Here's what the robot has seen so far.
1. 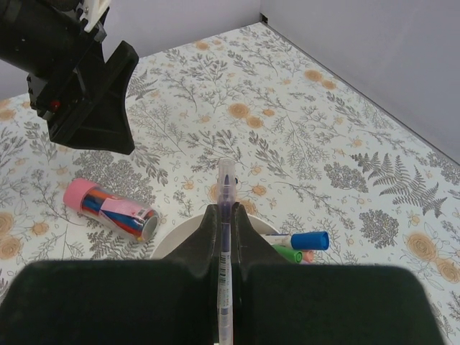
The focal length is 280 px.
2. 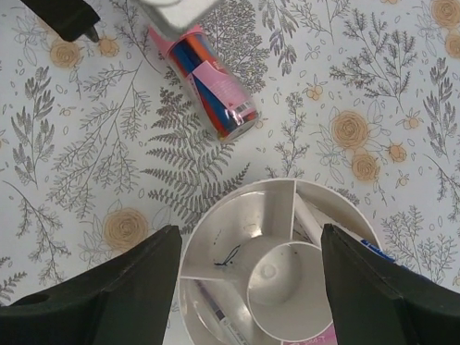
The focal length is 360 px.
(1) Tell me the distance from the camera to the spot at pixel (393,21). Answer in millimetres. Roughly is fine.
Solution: 384
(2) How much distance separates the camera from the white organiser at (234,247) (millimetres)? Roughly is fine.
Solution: 311
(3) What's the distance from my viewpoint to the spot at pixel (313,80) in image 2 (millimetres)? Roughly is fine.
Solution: 368
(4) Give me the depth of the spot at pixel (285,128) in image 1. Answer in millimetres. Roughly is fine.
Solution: 504
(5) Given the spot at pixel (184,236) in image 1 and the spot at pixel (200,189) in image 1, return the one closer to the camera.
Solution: spot at pixel (184,236) in image 1
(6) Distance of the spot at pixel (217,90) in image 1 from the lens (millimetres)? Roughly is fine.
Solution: 553
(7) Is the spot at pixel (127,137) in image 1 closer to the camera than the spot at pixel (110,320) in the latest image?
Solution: No.
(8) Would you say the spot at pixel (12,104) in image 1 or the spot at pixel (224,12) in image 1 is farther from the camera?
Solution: spot at pixel (224,12) in image 1
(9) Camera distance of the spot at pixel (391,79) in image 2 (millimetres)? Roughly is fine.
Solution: 374
